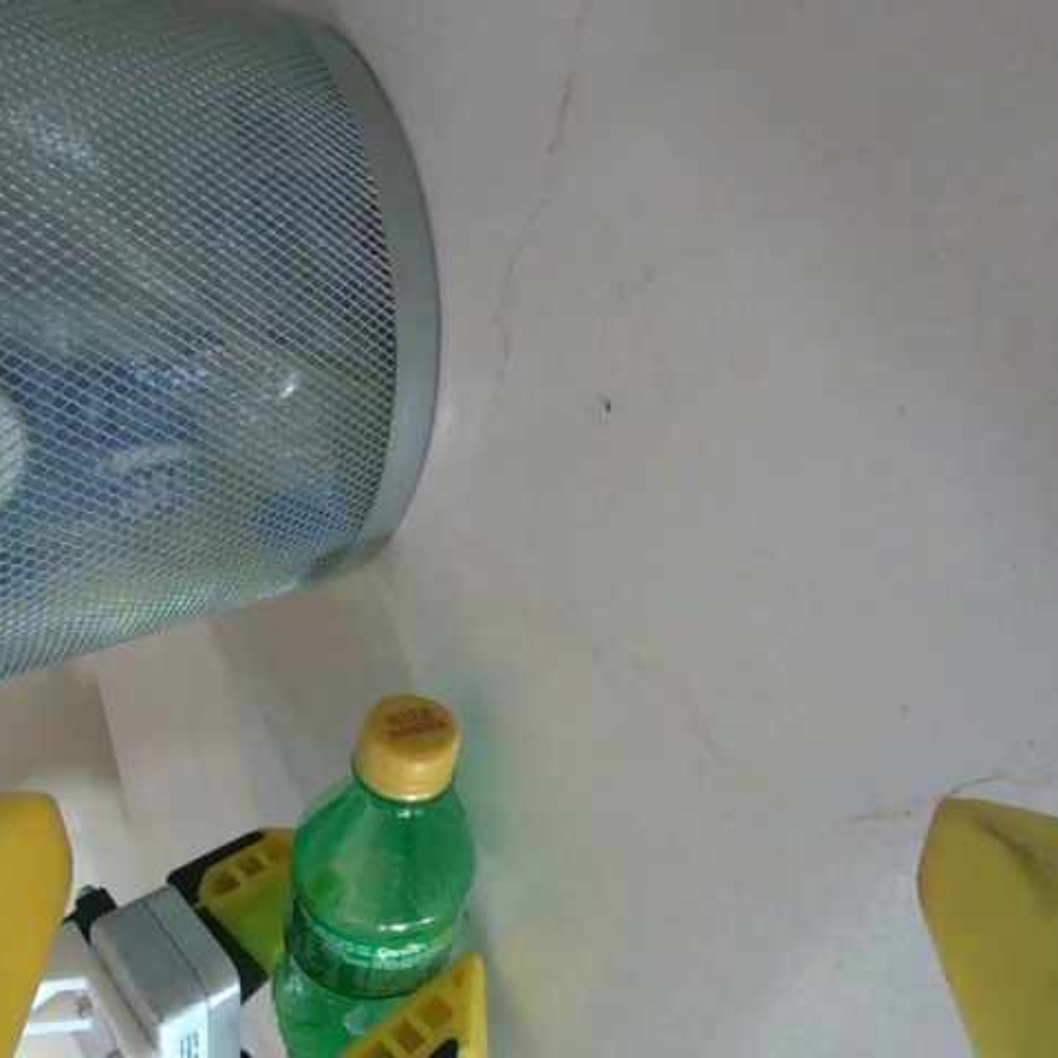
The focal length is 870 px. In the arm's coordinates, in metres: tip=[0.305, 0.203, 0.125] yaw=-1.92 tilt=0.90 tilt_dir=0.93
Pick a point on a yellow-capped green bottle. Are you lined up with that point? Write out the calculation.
Yellow-capped green bottle: at (382, 854)
Where the gripper would land if lowered vertically: (949, 618)
Offset right in the image ≈ -0.135 m
Offset up in the image ≈ -0.102 m
Image right, in the arm's axes = (cos(yaw), sin(yaw)) = (cos(-1.92), sin(-1.92)) = (-0.342, -0.940)
Image up, in the arm's axes = (-sin(yaw), cos(yaw)) = (0.940, -0.342)
Move = offset right × image right + offset up × image up = -0.135 × (-0.342, -0.940) + (-0.102) × (0.940, -0.342) = (-0.050, 0.162) m
Target = tip + move = (0.305, 0.203) + (-0.050, 0.162) = (0.255, 0.365) m
Length of the move = √((-0.050)² + 0.162²) = 0.170 m
Lined up (within 0.02 m)? 0.170 ≥ 0.02, so no
